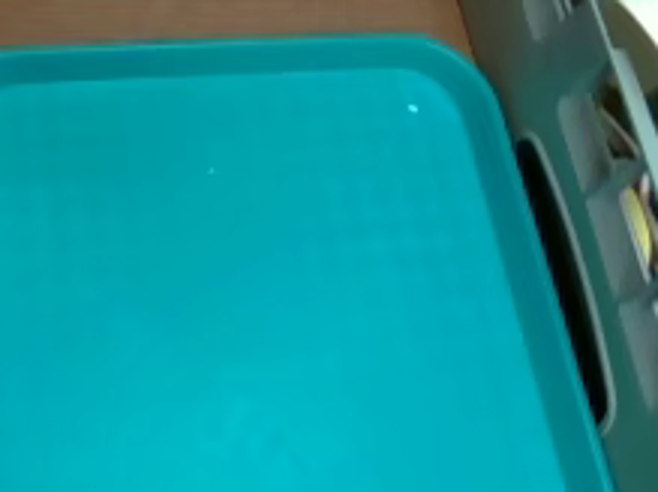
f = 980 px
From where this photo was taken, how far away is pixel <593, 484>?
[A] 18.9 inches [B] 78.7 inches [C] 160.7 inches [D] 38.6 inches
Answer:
A
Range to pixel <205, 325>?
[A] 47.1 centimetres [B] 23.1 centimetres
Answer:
A
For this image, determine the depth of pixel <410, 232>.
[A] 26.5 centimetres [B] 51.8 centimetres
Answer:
B
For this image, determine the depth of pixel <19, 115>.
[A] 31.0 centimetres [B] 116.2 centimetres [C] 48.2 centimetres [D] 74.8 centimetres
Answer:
C
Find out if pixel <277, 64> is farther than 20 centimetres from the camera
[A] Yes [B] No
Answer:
A
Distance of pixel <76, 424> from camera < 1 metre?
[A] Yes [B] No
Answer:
A
